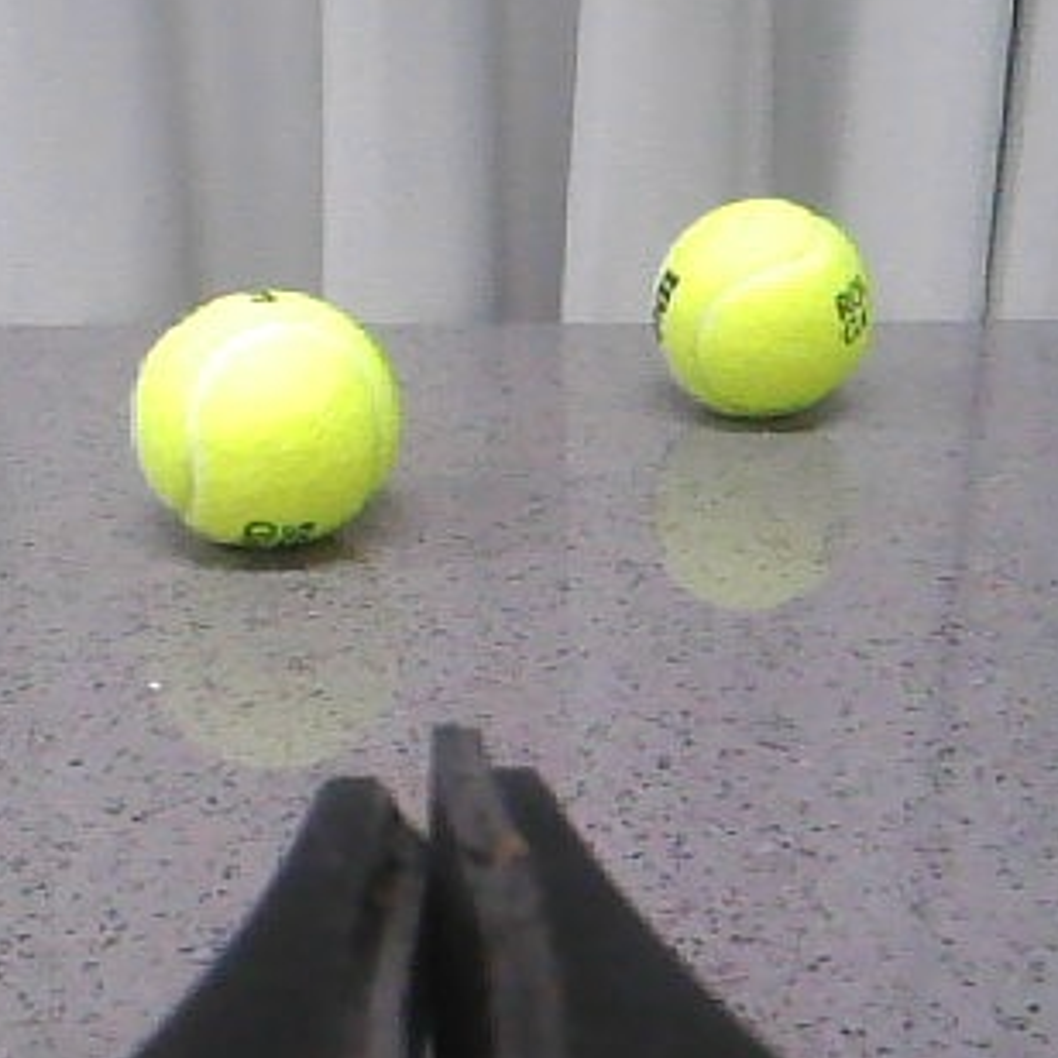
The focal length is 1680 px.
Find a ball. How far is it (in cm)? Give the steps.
Position in the image: (767, 283)
Edges: (654, 309), (870, 309)
Size in the image = 870 - 654 = 216 px
Real size ≈ 6.8 cm
Depth = focal length × real size / size in the image = 1680 × 6.8 / 216 = 52.9 cm
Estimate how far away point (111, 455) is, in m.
0.54
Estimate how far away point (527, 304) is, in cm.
69.5
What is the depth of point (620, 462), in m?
0.52
